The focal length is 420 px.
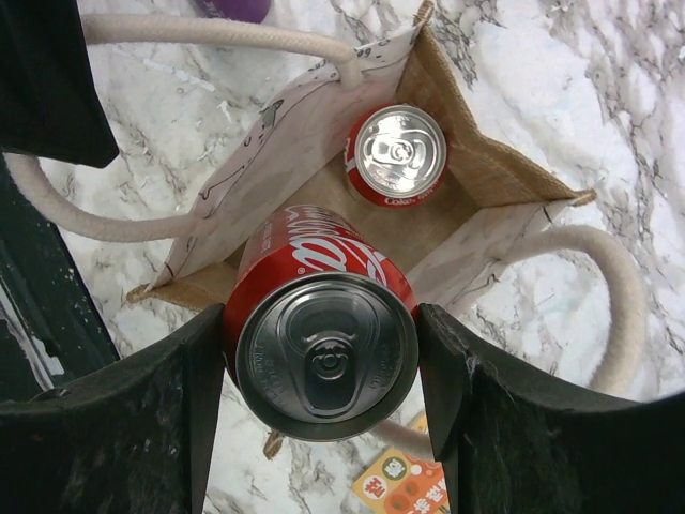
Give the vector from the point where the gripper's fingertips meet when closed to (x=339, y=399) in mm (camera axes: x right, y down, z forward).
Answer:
(5, 22, -29)

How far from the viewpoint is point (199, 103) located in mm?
355

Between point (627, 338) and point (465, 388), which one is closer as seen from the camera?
point (465, 388)

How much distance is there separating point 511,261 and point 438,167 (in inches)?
2.83

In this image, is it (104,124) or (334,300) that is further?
(104,124)

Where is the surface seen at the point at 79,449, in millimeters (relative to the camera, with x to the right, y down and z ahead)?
(-37, 26, 58)

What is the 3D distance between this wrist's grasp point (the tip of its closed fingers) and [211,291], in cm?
13.5

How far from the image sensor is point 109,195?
0.361 metres

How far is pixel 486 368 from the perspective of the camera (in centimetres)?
8.7

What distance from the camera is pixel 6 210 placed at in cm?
36.2

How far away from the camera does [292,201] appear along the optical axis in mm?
362

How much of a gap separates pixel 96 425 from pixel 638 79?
1.481 ft

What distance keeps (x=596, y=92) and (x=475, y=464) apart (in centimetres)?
38.1

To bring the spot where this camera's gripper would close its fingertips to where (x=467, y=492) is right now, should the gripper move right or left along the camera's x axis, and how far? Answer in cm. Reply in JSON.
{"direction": "right", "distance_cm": 3.4}

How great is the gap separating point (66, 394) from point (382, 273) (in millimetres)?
82

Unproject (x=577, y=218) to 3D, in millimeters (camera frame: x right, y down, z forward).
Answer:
(206, -35, 370)

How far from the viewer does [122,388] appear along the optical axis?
7.6 centimetres

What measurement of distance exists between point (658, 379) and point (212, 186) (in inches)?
16.68

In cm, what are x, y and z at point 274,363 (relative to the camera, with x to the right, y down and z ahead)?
(-2.0, 2.9, 11.7)

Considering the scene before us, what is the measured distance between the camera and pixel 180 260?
0.232m

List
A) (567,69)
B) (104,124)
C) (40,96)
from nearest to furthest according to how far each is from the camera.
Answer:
(40,96)
(104,124)
(567,69)

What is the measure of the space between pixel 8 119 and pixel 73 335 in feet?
0.992

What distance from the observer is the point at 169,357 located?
94mm

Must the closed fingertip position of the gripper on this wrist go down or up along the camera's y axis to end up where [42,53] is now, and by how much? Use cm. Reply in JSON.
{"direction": "up", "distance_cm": 8.5}

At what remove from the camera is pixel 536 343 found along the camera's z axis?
0.380 m

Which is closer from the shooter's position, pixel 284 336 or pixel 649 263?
pixel 284 336

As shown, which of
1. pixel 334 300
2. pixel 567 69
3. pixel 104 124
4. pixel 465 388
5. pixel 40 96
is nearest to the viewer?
pixel 465 388
